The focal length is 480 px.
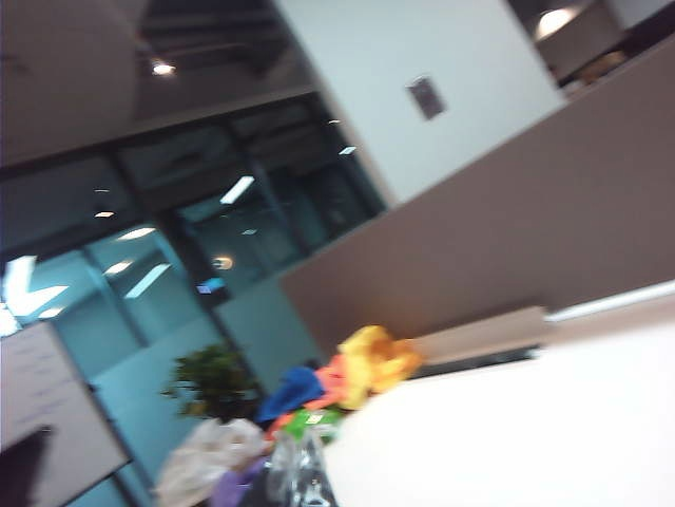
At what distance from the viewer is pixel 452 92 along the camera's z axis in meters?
2.558

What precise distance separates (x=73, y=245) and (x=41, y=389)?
5.830ft

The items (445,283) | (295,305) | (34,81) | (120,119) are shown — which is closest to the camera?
(445,283)

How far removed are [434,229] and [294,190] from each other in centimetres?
329.0

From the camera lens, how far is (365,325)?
4.197ft

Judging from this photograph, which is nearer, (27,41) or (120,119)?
(27,41)

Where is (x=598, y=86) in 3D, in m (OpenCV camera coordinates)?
(0.371, -0.241, 0.702)

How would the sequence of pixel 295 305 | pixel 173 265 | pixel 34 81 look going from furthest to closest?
1. pixel 173 265
2. pixel 34 81
3. pixel 295 305

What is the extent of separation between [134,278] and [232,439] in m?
2.814

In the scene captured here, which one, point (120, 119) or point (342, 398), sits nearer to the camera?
point (342, 398)

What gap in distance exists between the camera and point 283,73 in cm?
410.8

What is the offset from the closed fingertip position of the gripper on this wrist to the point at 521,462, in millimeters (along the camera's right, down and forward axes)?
(226, 218, 492)

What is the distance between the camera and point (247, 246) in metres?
3.858

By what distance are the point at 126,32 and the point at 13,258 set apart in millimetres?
1657

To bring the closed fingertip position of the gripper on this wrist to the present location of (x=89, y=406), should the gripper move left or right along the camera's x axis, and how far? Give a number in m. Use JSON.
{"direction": "left", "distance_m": 1.009}

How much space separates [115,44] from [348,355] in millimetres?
2460

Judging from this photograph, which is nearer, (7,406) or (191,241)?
(7,406)

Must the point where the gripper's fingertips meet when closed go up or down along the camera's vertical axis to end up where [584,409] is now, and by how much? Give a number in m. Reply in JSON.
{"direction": "down", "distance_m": 0.163}

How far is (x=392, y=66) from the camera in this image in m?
2.631

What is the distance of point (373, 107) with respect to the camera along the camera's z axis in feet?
8.824

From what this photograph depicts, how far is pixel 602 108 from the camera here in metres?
0.710

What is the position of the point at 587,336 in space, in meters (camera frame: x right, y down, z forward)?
(0.404, 0.139, 0.798)

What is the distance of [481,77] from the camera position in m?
2.514

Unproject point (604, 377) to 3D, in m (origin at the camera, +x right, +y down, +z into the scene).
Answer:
(0.355, 0.170, 0.655)

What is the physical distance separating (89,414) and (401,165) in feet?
6.261

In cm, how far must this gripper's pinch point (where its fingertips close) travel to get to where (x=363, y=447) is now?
84.9

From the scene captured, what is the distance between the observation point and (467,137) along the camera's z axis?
8.418ft
